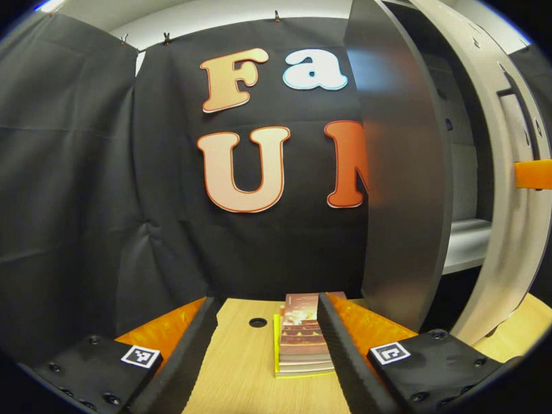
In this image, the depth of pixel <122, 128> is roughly 703 mm.
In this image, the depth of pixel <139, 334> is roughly 80 mm.
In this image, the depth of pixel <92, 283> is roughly 504 mm.
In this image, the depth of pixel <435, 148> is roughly 224 mm.
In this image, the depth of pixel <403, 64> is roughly 236 mm.
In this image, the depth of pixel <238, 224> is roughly 810 mm.
